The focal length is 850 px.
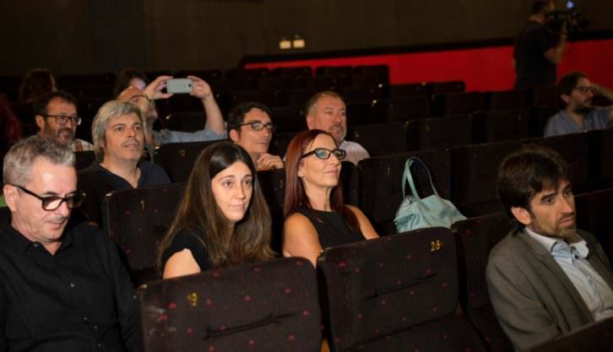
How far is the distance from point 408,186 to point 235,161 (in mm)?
1524

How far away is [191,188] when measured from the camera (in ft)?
8.99

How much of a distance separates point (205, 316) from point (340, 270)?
440mm

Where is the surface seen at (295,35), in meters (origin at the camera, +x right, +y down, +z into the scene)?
(-0.21, -2.56, 15.43)

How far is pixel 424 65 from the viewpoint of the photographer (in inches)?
533

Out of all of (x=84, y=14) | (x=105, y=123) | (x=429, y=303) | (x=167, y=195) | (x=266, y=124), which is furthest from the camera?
(x=84, y=14)

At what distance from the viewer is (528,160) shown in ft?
9.08

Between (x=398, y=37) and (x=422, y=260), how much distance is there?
12.2 metres

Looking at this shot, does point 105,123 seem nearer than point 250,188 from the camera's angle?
No

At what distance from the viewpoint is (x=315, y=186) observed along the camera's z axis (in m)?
3.28

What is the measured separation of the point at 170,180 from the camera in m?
4.25

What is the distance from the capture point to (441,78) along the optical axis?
1311 cm

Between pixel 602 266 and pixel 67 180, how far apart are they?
176 centimetres

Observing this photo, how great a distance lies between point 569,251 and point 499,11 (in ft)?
35.0

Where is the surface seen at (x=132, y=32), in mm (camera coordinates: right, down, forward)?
(-2466, -2040, 12094)

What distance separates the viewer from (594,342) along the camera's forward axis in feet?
4.53

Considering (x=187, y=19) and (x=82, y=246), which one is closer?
(x=82, y=246)

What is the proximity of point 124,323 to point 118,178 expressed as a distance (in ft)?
4.37

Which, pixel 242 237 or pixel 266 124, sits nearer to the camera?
pixel 242 237

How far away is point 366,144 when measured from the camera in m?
5.28

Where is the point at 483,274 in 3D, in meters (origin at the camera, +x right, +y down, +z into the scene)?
(0.57, 0.32, 2.75)

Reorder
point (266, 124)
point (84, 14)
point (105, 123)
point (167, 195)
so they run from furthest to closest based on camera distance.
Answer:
point (84, 14)
point (266, 124)
point (105, 123)
point (167, 195)

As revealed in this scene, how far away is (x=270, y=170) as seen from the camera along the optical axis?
3.56 m
